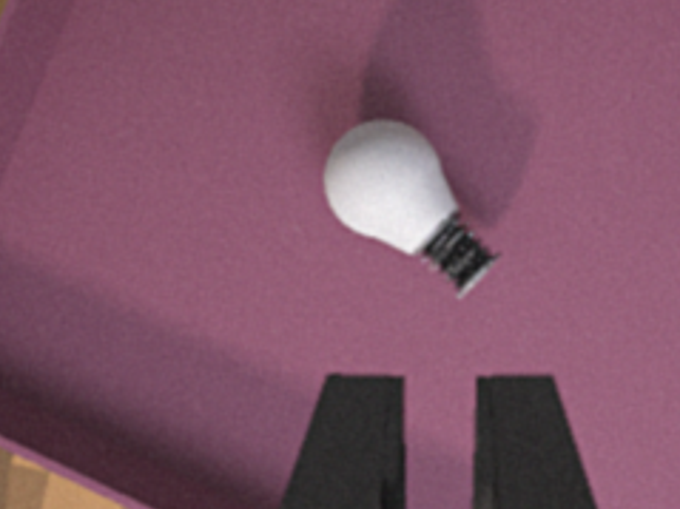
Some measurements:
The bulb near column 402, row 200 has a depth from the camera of 18.9 centimetres.
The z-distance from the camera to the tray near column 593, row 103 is 20.2 centimetres.
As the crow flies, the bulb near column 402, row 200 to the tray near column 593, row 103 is 6.2 centimetres.
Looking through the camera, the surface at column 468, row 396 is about 21.5 centimetres away.
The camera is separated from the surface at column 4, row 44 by 21.8 centimetres.
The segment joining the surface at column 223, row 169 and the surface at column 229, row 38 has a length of 3.8 centimetres.
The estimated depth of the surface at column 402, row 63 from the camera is 21.4 centimetres.
